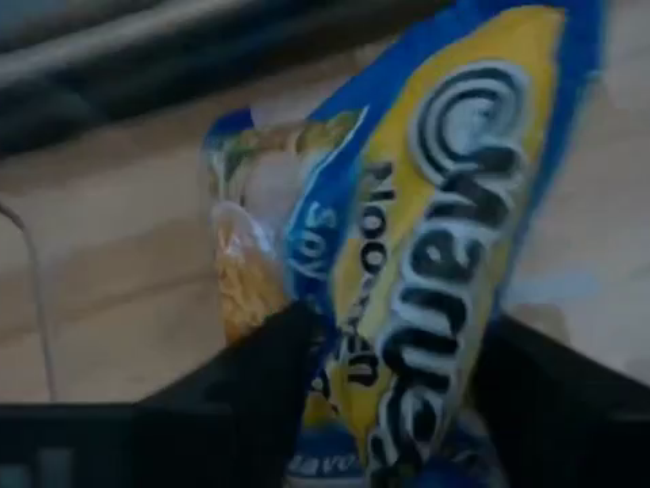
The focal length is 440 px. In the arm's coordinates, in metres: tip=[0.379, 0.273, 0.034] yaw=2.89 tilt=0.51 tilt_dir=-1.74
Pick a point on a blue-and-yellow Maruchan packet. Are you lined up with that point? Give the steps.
Blue-and-yellow Maruchan packet: at (423, 258)
Spot straight below the gripper: (391, 325)
Error right in the picture ≈ 0.005 m
Error up in the picture ≈ 0.013 m
Picture right, in the arm's axes = (cos(yaw), sin(yaw)) = (cos(2.89), sin(2.89)) = (-0.969, 0.249)
Picture up, in the arm's axes = (-sin(yaw), cos(yaw)) = (-0.249, -0.969)
Move = error right × picture right + error up × picture up = 0.005 × (-0.969, 0.249) + 0.013 × (-0.249, -0.969) = (-0.008, -0.011) m
Goal = tip + move = (0.379, 0.273) + (-0.008, -0.011) = (0.371, 0.262) m
Distance to move = √((-0.008)² + (-0.011)²) = 0.014 m
Lined up (within 0.02 m)? 0.014 < 0.02, so yes
